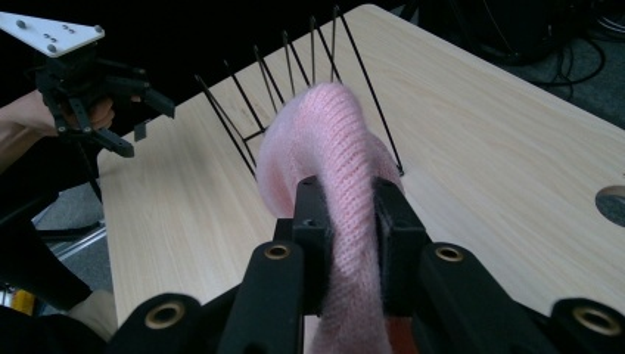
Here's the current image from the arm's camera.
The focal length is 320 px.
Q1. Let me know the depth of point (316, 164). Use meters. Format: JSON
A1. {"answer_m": 0.107}

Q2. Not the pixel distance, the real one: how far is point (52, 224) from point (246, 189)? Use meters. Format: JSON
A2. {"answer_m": 1.455}

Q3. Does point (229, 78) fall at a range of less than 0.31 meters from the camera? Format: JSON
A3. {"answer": false}

